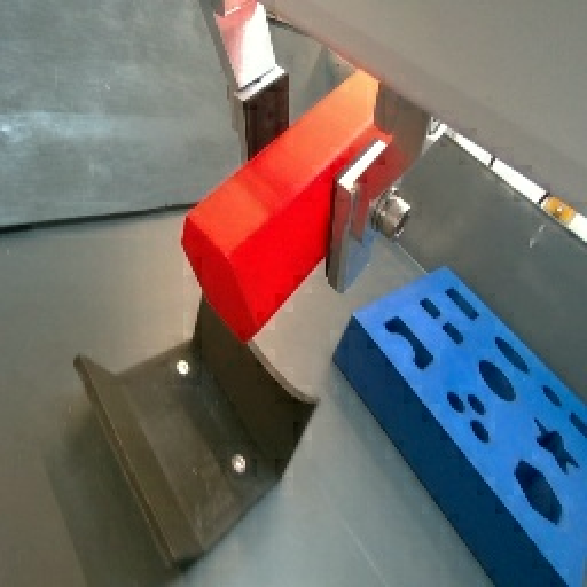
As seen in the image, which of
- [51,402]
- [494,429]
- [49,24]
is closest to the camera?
[51,402]

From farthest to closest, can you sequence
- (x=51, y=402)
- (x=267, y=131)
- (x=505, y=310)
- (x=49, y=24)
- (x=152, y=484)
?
(x=505, y=310), (x=49, y=24), (x=51, y=402), (x=152, y=484), (x=267, y=131)

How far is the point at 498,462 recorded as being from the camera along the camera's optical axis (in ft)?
0.99

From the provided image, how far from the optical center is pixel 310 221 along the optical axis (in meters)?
0.12

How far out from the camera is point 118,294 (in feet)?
1.07

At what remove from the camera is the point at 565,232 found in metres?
0.49

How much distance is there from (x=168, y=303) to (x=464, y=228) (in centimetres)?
45.6

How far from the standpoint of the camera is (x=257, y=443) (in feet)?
0.91

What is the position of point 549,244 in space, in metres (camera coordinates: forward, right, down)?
(0.499, 0.369, -0.052)

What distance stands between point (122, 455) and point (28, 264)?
18.7cm

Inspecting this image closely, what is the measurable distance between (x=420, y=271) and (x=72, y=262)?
491 mm

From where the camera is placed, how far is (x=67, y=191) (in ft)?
1.14

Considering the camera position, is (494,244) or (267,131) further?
(494,244)

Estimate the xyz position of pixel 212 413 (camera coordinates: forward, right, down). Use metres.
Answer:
(0.280, -0.059, 0.071)

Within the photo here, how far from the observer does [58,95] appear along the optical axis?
34.9 centimetres

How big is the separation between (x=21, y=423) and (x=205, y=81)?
371mm

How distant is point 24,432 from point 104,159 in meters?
0.23

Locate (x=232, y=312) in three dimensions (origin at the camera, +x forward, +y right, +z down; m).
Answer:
(0.117, -0.018, 0.005)

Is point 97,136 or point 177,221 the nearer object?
point 97,136

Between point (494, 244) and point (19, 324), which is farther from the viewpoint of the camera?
point (494, 244)

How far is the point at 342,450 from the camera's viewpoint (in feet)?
1.03

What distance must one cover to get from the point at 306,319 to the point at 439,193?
0.32 m

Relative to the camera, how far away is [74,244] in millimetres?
341
